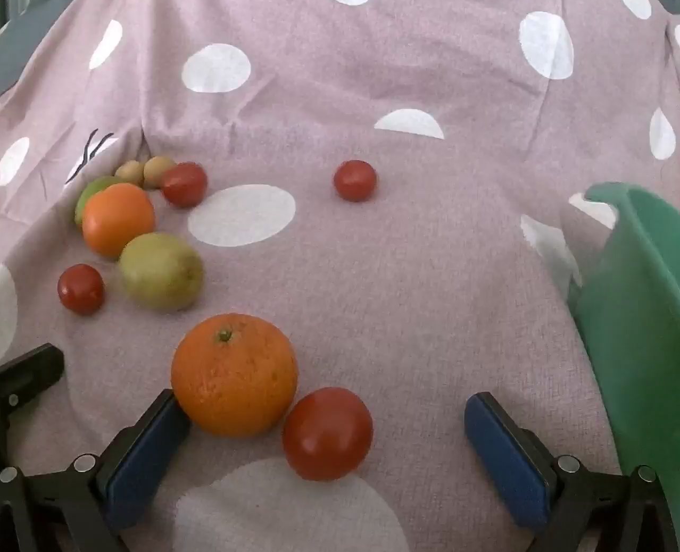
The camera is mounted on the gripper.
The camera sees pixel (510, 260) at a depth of 0.143 metres.
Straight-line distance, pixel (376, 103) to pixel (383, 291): 0.219 metres.
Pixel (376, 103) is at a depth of 0.285 metres.
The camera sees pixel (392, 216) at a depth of 0.196 metres.
